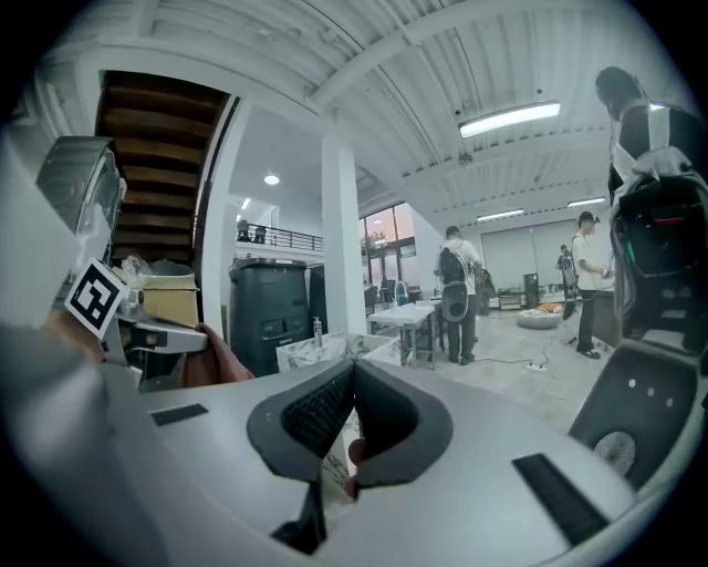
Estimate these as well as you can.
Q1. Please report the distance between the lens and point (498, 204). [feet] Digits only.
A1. 10

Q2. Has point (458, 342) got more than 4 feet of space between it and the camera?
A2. Yes.

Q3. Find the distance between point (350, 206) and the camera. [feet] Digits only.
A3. 4

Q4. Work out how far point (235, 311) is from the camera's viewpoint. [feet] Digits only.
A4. 3

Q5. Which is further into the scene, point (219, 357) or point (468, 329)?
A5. point (468, 329)

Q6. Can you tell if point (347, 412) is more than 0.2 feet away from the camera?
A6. Yes.

